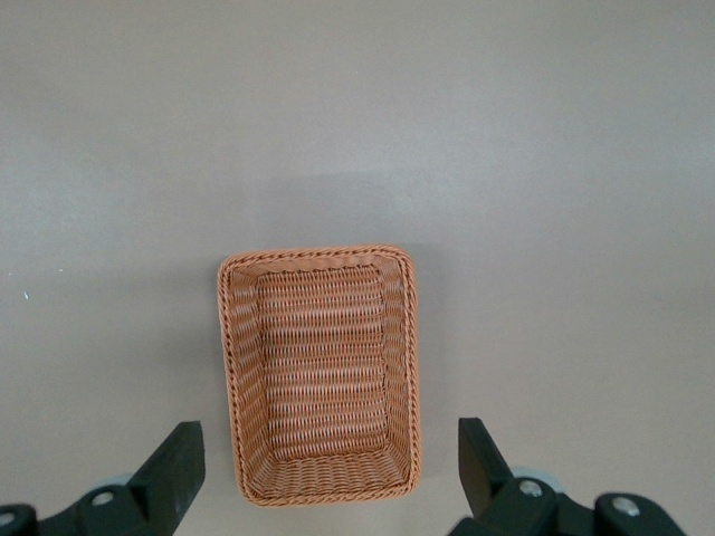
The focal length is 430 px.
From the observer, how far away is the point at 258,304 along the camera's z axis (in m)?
0.60

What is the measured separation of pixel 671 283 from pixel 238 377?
24.28 inches

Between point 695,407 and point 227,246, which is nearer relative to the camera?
point 227,246

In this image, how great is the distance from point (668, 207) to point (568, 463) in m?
0.40

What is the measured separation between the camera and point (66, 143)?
565 millimetres

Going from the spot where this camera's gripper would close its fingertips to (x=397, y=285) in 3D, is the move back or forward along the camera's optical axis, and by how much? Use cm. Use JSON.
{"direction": "forward", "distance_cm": 39.6}

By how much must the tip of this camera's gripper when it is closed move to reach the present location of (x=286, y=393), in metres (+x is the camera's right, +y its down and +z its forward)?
(-0.094, 0.116, 0.450)

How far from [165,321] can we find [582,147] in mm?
619

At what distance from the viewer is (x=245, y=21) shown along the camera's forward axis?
1.811 feet

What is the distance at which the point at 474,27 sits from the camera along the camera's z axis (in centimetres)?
56.0

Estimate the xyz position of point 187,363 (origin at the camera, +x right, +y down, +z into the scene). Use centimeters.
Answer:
(-24.4, 13.2, 60.6)

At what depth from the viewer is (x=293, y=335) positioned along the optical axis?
1.981 ft

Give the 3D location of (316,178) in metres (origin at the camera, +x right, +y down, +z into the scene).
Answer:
(-0.058, -0.123, 0.580)

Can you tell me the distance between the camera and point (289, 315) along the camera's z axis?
0.60m

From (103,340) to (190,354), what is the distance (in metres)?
0.12

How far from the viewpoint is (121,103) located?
0.56m

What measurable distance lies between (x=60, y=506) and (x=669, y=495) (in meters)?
0.91

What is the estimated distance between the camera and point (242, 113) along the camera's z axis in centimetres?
56.6

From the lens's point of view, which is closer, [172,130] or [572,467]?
[172,130]

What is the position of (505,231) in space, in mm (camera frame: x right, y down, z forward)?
(200, -53, 595)

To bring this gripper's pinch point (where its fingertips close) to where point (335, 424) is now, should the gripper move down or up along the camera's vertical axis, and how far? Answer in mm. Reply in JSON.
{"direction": "down", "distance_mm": 164}

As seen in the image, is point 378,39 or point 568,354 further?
point 568,354

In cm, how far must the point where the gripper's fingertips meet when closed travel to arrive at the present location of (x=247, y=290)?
44.0

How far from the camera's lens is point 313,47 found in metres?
0.56

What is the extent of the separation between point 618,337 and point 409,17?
529 millimetres
